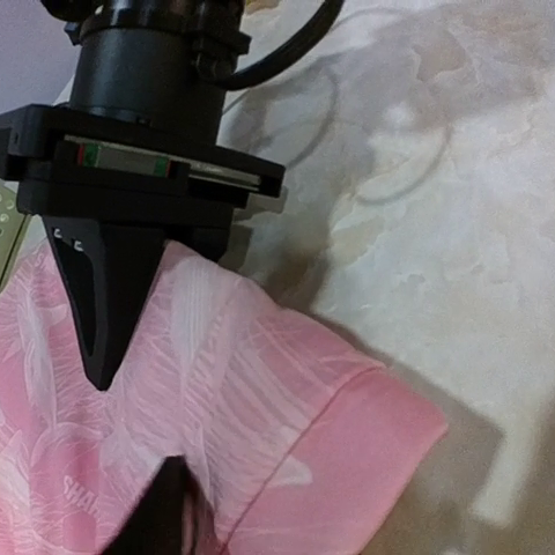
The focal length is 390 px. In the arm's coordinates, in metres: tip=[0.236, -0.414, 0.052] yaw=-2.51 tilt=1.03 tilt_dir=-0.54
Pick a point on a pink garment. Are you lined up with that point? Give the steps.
Pink garment: at (303, 444)
Spot straight below the gripper: (299, 469)
Gap right in the picture ≈ 0.025 m
Gap up in the picture ≈ 0.008 m
Picture right, in the arm's axes = (cos(yaw), sin(yaw)) = (cos(-2.51), sin(-2.51)) = (-0.807, -0.590)
Picture up, in the arm's axes = (-sin(yaw), cos(yaw)) = (0.590, -0.807)
Move = gap right · picture right + gap up · picture up = 0.025 · (-0.807, -0.590) + 0.008 · (0.590, -0.807) = (-0.015, -0.021) m
New position = tip + move = (0.236, -0.414) + (-0.015, -0.021) = (0.221, -0.435) m
Distance to move = √((-0.015)² + (-0.021)²) = 0.026 m
Lined up (within 0.02 m)? 0.026 ≥ 0.02, so no
